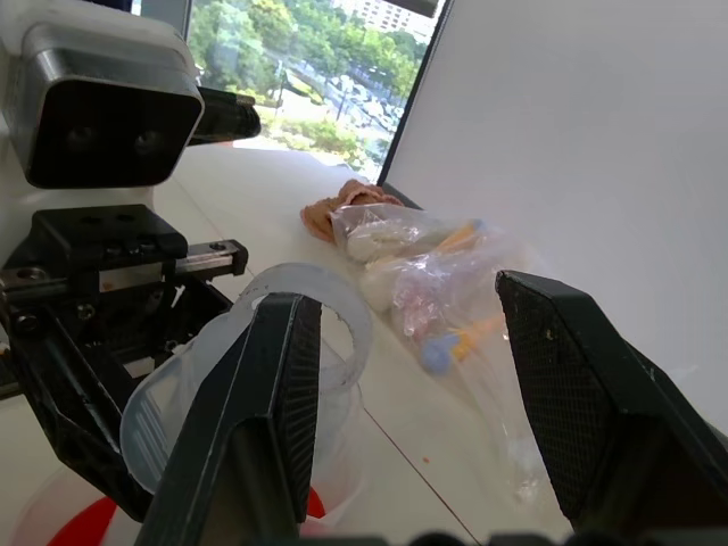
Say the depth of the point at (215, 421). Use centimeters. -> approx. 6.0 centimeters
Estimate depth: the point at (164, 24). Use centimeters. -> approx. 12.7 centimeters
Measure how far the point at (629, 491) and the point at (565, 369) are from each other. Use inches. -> approx. 0.7 inches
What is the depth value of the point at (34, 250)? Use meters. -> approx. 0.137 meters
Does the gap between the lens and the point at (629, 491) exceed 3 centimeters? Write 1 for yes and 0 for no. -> 1
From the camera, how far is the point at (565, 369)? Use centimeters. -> approx. 7.0 centimeters
